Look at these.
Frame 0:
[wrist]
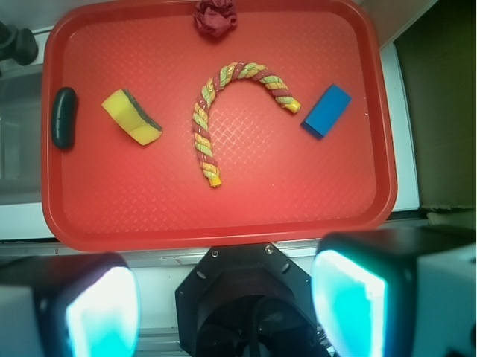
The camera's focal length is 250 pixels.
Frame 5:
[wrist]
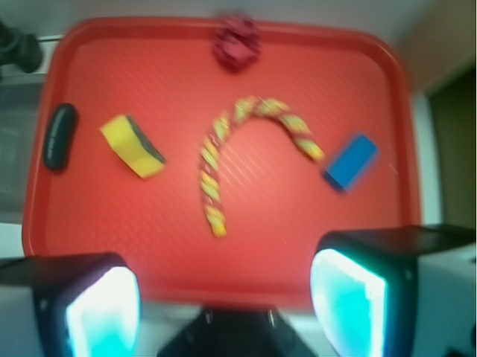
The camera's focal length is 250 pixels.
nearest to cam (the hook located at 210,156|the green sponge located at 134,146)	the green sponge
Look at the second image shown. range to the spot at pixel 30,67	270 mm
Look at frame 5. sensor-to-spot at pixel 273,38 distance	273 mm
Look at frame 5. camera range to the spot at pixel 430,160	264 mm
